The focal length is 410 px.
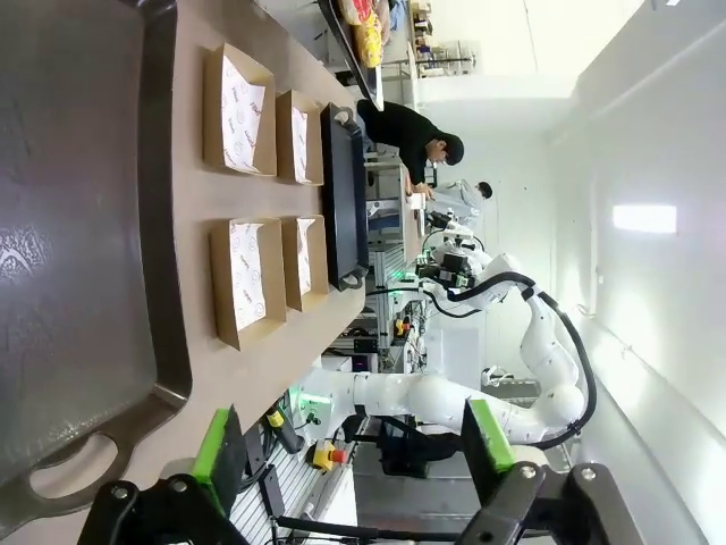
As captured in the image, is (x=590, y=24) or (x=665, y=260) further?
(x=590, y=24)

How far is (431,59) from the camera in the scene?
4.255 m

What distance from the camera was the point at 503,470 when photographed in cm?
9.3

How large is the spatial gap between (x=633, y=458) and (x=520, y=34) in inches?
176.52

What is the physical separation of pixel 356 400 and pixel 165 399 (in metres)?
0.721

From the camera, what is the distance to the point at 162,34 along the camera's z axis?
0.966 ft

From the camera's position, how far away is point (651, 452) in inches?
87.77

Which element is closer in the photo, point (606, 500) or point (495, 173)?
point (606, 500)

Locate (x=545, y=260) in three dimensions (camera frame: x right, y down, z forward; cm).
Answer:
(220.4, -20.7, 459.9)

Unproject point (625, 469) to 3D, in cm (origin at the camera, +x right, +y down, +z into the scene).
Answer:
(212.6, 154.2, 256.4)

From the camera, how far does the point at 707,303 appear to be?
1.793 meters

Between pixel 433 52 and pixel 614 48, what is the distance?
2185 millimetres

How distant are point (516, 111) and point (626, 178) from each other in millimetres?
1788

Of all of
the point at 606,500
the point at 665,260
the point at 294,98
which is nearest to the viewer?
the point at 606,500

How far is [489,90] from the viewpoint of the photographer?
4111 millimetres

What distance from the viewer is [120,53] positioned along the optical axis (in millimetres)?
269

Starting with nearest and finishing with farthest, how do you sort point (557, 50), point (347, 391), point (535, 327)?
point (535, 327) < point (347, 391) < point (557, 50)

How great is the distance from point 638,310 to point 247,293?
3.237m

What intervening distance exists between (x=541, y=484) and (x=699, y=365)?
2695 millimetres

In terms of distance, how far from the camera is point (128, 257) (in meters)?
0.301

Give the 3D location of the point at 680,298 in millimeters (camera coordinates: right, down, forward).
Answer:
(2099, 133, 2127)

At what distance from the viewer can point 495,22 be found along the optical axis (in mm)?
3985

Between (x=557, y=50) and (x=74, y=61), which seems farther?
(x=557, y=50)
